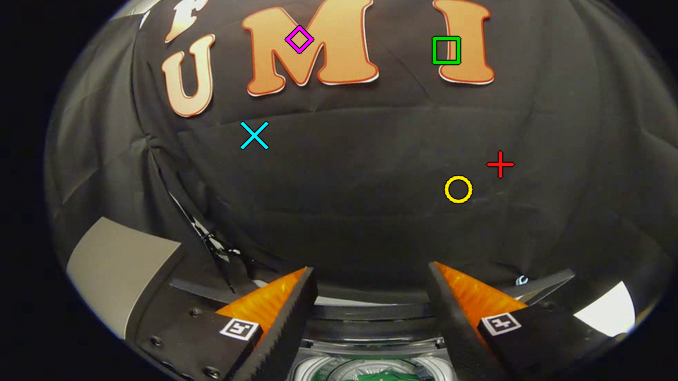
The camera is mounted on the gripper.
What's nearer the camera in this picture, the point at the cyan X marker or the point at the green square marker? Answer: the point at the green square marker
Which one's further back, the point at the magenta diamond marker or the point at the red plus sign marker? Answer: the point at the red plus sign marker
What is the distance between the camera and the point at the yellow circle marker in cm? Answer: 63.4 cm
